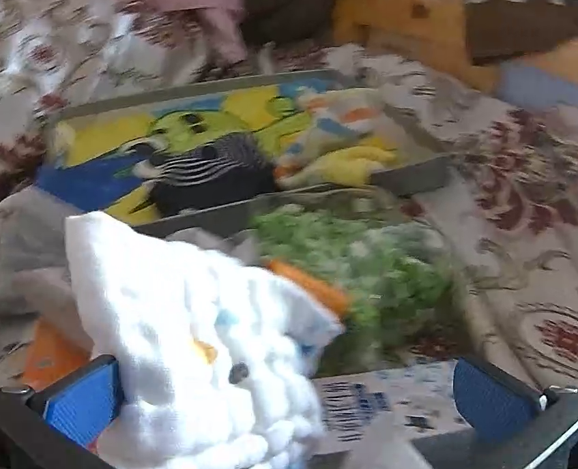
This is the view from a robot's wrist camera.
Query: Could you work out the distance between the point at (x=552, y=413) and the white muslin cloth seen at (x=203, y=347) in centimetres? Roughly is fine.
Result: 11
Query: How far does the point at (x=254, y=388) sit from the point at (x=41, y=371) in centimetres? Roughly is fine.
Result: 11
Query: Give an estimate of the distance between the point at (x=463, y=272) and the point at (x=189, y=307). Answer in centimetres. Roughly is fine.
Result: 23
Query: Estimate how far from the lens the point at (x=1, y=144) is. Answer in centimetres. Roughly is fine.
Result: 47
